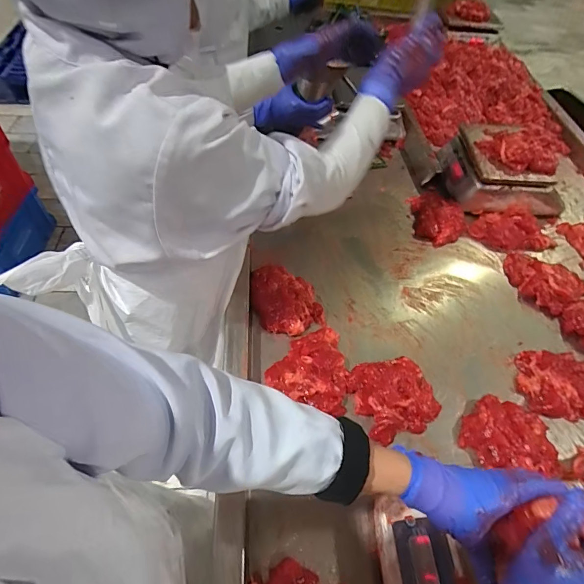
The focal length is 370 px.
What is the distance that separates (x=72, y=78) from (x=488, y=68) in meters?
1.331

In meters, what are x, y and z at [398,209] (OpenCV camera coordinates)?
(0.264, -0.203, 0.924)

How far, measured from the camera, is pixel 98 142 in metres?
0.384

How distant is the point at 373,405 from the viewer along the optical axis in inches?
23.52

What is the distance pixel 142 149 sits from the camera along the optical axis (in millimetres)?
373

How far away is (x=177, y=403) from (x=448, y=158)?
3.268 ft

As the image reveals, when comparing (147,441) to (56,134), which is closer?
(147,441)

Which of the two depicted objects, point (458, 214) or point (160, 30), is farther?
point (458, 214)

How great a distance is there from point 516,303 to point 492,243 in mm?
159

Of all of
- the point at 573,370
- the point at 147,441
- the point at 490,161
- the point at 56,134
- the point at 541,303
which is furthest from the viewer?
the point at 490,161

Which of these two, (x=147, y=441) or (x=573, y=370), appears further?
(x=573, y=370)

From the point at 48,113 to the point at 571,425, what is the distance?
889 millimetres

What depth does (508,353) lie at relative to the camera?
0.712 m

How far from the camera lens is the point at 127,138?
1.218 feet

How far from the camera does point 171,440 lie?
288mm

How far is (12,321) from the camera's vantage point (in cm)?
21.9

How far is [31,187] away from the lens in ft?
5.838

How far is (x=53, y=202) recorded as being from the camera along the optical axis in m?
1.935

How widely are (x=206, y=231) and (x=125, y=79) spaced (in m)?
0.178

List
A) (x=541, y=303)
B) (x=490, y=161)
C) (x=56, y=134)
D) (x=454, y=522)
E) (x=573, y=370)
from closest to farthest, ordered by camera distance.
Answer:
(x=454, y=522) → (x=56, y=134) → (x=573, y=370) → (x=541, y=303) → (x=490, y=161)

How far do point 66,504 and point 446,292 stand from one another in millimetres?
744

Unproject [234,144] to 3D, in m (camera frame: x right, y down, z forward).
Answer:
(-0.061, -0.158, 0.402)

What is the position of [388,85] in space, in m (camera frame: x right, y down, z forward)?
(0.162, -0.346, 0.624)
